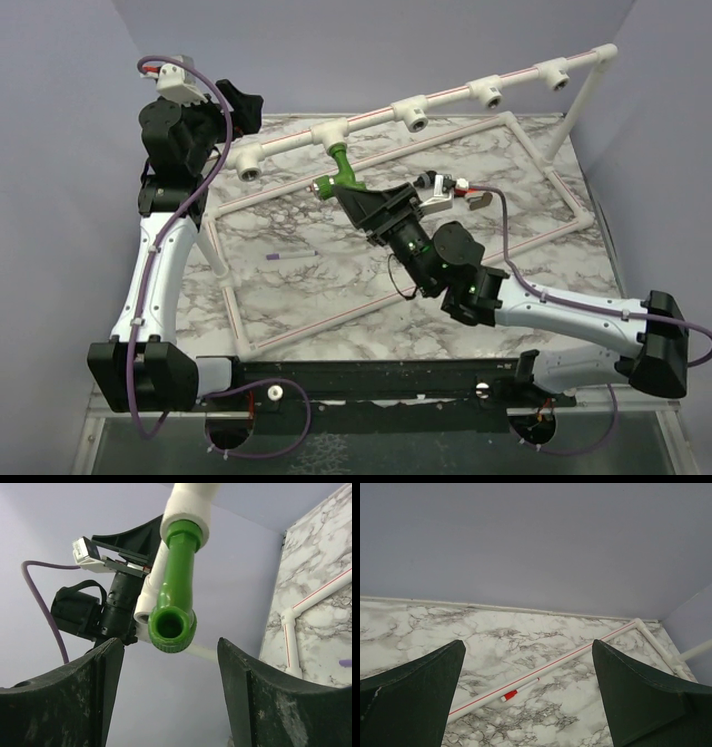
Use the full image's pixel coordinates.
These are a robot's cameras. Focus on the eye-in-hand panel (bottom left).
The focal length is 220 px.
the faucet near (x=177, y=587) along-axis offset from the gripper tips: 13 millimetres
